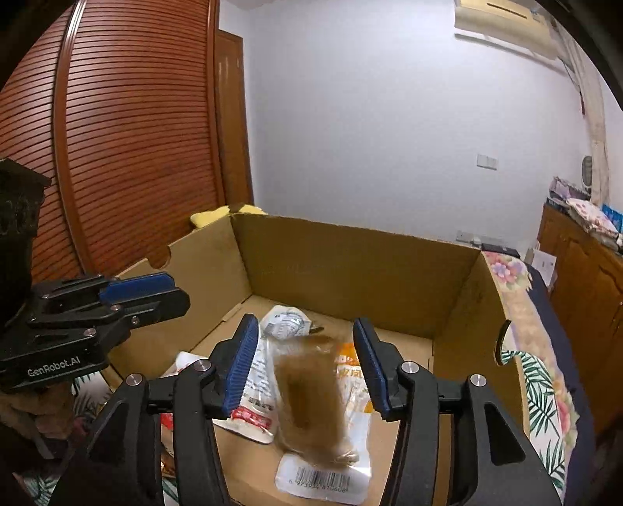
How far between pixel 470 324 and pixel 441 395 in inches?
5.52

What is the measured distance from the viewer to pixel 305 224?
267 millimetres

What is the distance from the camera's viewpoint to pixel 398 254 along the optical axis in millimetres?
230

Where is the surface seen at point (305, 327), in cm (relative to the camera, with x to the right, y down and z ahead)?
(0.0, 8.1, 26.9)

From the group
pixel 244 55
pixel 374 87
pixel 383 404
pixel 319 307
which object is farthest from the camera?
pixel 244 55

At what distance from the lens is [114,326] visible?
9.0 cm

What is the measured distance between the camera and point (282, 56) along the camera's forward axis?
1.46 metres

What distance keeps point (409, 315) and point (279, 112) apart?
199.4cm

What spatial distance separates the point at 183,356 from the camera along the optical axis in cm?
23.1

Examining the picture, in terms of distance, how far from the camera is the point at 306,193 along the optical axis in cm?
201.1

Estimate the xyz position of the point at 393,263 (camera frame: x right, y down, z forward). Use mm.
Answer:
(91, 6, 237)

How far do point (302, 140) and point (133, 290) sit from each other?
1926 mm

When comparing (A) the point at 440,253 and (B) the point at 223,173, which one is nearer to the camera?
(A) the point at 440,253

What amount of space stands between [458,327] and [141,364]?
325 millimetres

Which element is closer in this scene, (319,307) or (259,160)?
(319,307)

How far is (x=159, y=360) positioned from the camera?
0.703 feet

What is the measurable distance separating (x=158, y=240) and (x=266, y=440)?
85.7 cm

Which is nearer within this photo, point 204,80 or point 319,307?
point 319,307

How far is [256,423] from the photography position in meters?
0.17

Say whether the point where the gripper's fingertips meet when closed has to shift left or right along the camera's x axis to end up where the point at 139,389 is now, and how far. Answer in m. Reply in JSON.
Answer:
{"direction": "left", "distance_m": 0.057}

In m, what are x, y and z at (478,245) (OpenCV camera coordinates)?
(1.382, -0.096, 1.541)

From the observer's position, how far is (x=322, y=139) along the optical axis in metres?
1.73

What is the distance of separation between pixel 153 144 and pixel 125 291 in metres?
0.82

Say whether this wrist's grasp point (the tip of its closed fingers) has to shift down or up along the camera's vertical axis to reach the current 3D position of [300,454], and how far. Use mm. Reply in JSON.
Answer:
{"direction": "down", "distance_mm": 121}

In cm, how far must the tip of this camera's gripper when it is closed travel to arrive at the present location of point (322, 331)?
16.2

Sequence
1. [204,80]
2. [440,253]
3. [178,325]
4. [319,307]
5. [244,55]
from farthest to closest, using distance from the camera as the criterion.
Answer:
[244,55], [204,80], [319,307], [178,325], [440,253]

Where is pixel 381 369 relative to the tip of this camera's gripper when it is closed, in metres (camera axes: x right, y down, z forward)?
(0.027, 0.004, -0.052)
